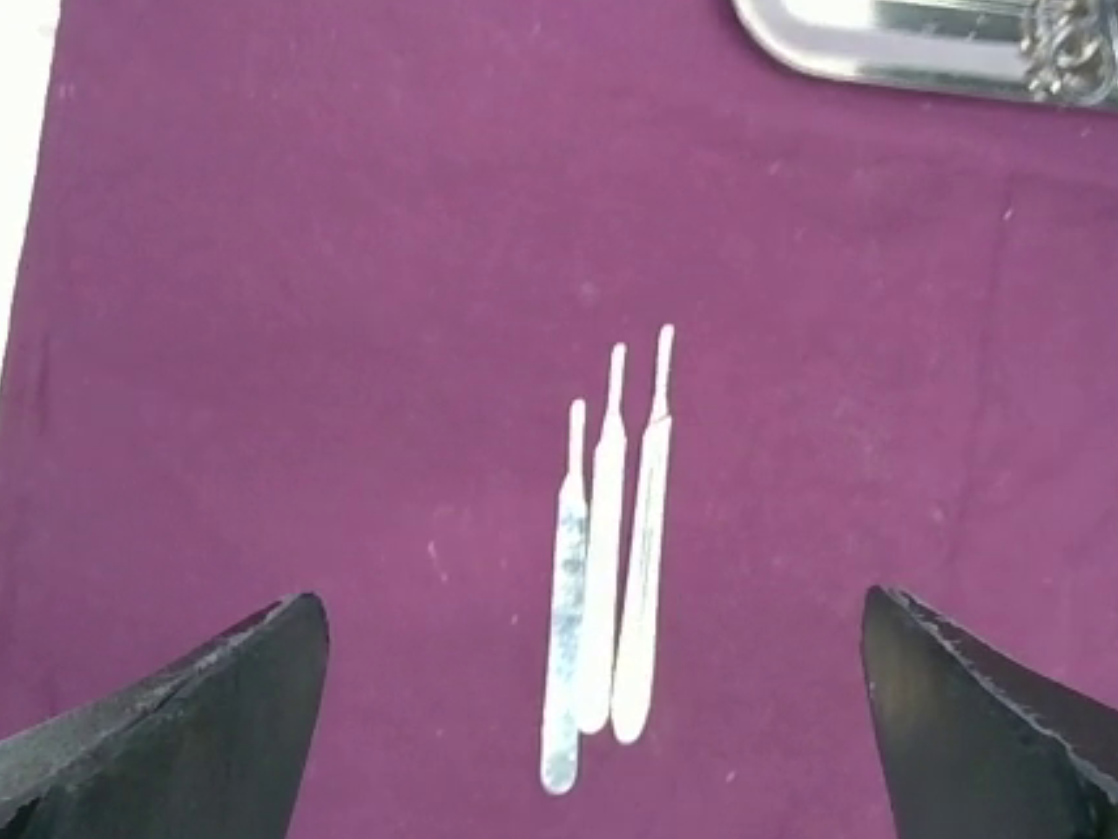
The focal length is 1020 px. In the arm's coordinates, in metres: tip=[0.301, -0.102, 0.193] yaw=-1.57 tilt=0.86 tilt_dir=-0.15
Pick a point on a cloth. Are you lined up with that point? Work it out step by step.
Cloth: at (416, 113)
Going straight down, the gripper lands at: (519, 515)
Offset right in the picture ≈ -0.032 m
Offset up in the picture ≈ 0.126 m
Picture right, in the arm's axes = (cos(yaw), sin(yaw)) = (cos(-1.57), sin(-1.57)) = (0.001, -1.000)
Picture up, in the arm's axes = (-sin(yaw), cos(yaw)) = (1.000, 0.001)
Move = offset right × picture right + offset up × picture up = -0.032 × (0.001, -1.000) + 0.126 × (1.000, 0.001) = (0.126, 0.032) m
New position = tip + move = (0.301, -0.102) + (0.126, 0.032) = (0.427, -0.070) m
Distance to move = √(0.126² + 0.032²) = 0.130 m
Lined up (within 0.02 m)? 0.130 ≥ 0.02, so no
